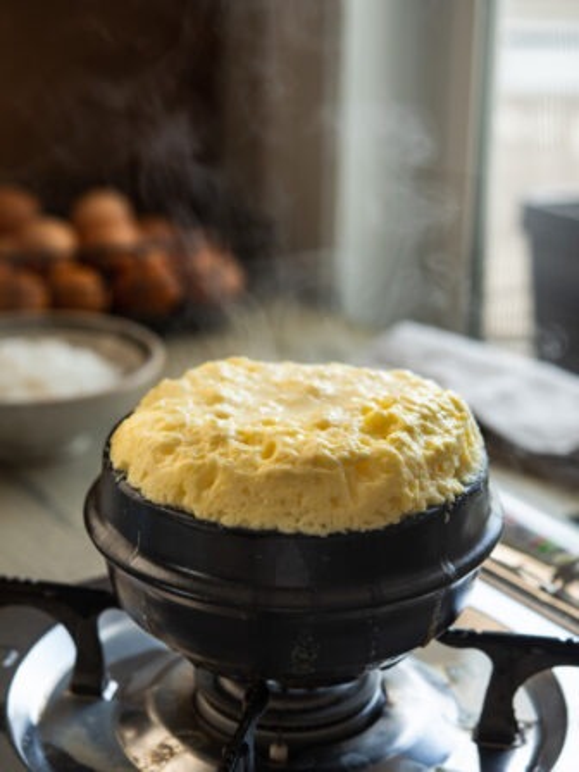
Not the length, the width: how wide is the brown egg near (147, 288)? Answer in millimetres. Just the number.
43
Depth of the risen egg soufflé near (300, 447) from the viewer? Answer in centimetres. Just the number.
61.1
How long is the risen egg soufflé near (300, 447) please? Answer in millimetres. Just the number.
137
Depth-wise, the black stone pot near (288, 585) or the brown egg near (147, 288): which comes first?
black stone pot
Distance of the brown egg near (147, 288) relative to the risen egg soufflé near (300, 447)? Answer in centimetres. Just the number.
63.1
